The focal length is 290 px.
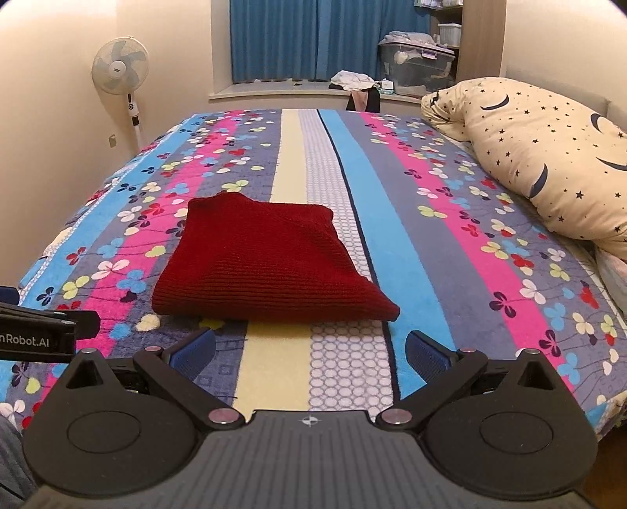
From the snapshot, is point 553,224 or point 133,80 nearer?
point 553,224

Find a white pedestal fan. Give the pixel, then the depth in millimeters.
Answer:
[119, 66], 1301 millimeters

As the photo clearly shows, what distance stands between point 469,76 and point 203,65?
2016 mm

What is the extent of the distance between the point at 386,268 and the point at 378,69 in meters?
2.50

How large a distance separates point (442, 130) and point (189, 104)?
1.77 m

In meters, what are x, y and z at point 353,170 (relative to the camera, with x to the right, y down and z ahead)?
(0.134, -0.283, 0.872)

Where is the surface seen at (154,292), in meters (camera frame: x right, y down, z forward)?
(-0.226, 0.044, 0.383)

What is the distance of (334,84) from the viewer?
79.27 inches

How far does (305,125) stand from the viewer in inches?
49.28

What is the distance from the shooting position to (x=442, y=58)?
169.2 cm

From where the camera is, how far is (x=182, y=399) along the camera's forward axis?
0.06 meters

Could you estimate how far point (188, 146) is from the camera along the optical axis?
3.432 feet

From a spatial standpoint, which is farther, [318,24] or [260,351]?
[318,24]

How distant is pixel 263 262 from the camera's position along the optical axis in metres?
0.41

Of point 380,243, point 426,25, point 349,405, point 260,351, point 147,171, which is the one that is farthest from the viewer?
point 426,25

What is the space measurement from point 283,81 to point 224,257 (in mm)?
2545

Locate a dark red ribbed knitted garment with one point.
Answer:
[266, 266]

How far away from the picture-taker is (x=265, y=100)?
1939mm

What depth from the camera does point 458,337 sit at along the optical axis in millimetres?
409
